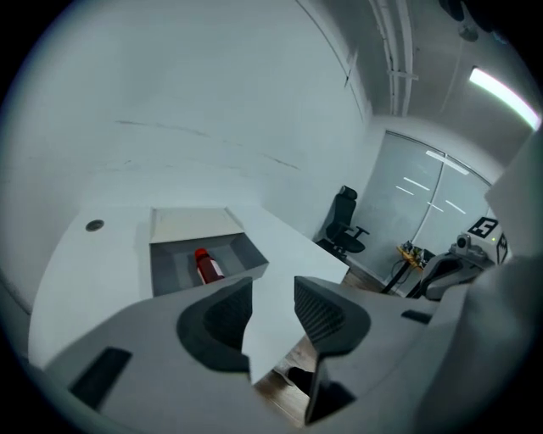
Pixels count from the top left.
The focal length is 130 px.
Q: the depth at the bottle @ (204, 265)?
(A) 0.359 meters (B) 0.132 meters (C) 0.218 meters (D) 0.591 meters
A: C
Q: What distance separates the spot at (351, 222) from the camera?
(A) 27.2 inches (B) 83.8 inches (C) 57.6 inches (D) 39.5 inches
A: B
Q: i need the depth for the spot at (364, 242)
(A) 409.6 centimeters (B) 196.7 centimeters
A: B
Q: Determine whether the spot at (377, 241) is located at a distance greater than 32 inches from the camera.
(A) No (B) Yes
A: B
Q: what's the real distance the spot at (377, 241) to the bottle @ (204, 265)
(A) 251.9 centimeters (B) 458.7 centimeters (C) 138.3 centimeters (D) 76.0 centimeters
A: A
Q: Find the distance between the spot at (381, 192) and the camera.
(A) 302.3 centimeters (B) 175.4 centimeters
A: B
